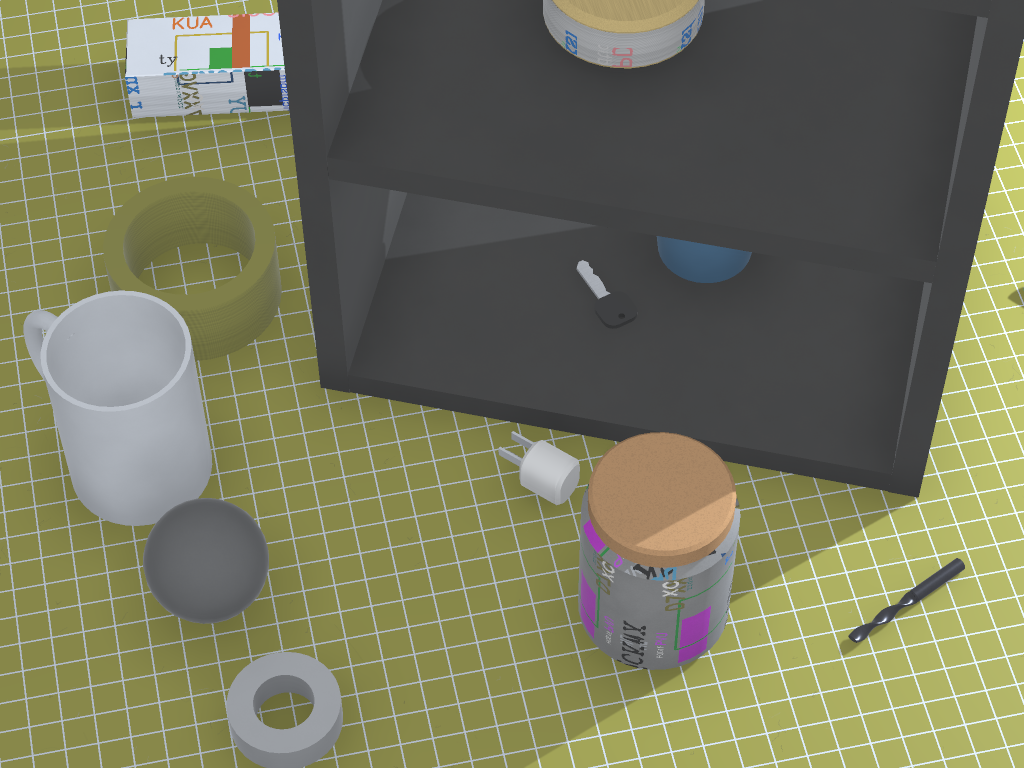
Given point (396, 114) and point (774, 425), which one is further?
point (774, 425)

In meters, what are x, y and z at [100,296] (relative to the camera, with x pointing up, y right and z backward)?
(0.047, -0.220, -1.363)

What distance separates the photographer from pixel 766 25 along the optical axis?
134.6 cm

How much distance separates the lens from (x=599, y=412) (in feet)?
4.694

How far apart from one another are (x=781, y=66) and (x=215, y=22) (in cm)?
41.3

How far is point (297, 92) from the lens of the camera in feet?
4.124

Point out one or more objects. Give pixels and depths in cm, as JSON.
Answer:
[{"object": "plug", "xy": [545, 469], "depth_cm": 139.6}]

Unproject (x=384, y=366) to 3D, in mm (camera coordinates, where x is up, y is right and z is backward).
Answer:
(10, -73, -1450)

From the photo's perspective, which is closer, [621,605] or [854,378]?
[621,605]

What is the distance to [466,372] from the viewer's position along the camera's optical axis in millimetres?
1447

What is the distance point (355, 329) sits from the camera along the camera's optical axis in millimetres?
1445

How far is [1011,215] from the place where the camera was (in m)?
1.535

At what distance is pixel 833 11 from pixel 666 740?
1.295 ft

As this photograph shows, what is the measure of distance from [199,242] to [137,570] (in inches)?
9.04

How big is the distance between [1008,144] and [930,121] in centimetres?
27.7

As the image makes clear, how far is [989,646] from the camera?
1362 mm

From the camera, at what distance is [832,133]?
1.301 m

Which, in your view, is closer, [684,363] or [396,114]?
[396,114]
